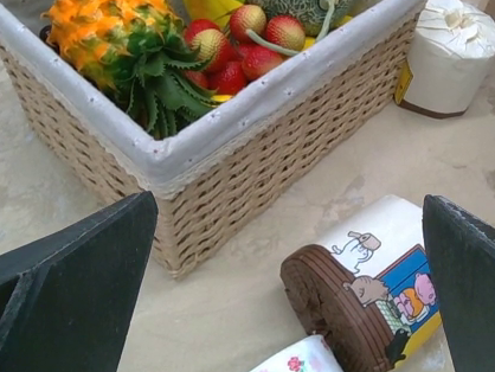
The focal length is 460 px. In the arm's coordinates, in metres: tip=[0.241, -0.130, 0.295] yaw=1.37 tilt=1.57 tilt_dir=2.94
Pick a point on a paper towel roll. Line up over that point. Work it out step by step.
Paper towel roll: at (359, 289)
Spot straight below the gripper: (262, 367)
Gap right in the picture ≈ 0.064 m
Gap up in the picture ≈ 0.051 m
Picture right, in the arm's axes = (cos(yaw), sin(yaw)) = (cos(1.37), sin(1.37)) = (0.199, 0.980)
Picture up, in the arm's axes = (-sin(yaw), cos(yaw)) = (-0.980, 0.199)
Move = gap right × picture right + gap up × picture up = 0.064 × (0.199, 0.980) + 0.051 × (-0.980, 0.199) = (-0.037, 0.073) m
Target = tip + move = (0.241, -0.130) + (-0.037, 0.073) = (0.204, -0.057) m
Distance to move = √((-0.037)² + 0.073²) = 0.082 m
Already lined up (within 0.02 m)? 0.082 ≥ 0.02, so no
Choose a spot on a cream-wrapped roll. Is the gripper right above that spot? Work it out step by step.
Cream-wrapped roll: at (456, 43)
Spot straight below the gripper: (262, 367)
Gap right in the picture ≈ 0.191 m
Gap up in the picture ≈ 0.333 m
Picture right, in the arm's axes = (cos(yaw), sin(yaw)) = (cos(1.37), sin(1.37)) = (0.199, 0.980)
Picture up, in the arm's axes = (-sin(yaw), cos(yaw)) = (-0.980, 0.199)
Move = gap right × picture right + gap up × picture up = 0.191 × (0.199, 0.980) + 0.333 × (-0.980, 0.199) = (-0.288, 0.253) m
Target = tip + move = (0.241, -0.130) + (-0.288, 0.253) = (-0.047, 0.123) m
Distance to move = √((-0.288)² + 0.253²) = 0.383 m
Lined up (within 0.02 m)? 0.383 ≥ 0.02, so no
